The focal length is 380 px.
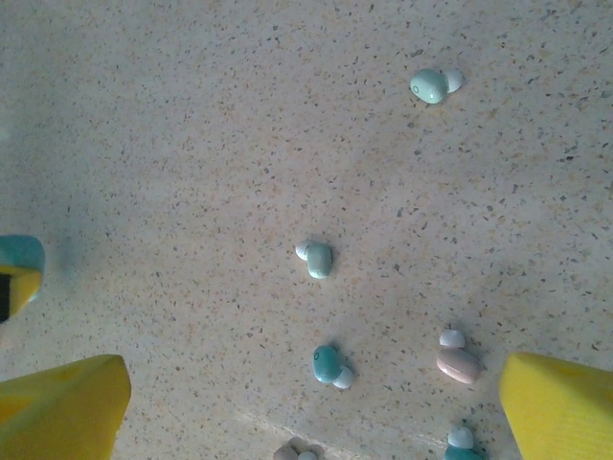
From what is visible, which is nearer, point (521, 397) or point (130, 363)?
point (521, 397)

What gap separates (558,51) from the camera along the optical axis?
0.190 metres

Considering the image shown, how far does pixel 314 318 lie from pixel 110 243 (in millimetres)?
203

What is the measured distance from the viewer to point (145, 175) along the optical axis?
1.032 feet

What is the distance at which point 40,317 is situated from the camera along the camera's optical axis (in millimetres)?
360

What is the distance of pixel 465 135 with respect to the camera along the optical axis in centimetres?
20.6

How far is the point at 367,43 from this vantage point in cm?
23.7

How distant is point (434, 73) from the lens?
0.207m

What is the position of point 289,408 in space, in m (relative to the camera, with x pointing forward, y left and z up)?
(0.237, 0.012, -0.111)

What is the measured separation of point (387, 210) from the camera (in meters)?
0.221

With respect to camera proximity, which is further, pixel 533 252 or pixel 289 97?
pixel 289 97

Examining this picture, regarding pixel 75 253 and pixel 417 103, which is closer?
pixel 417 103

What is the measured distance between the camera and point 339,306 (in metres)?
0.229

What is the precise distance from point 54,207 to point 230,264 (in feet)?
0.737

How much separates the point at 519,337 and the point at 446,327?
3.5 centimetres

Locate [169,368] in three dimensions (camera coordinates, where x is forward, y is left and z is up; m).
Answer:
(0.283, 0.105, -0.102)

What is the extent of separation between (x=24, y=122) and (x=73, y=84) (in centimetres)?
8.7

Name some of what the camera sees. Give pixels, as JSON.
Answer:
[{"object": "pinkish", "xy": [292, 450]}]
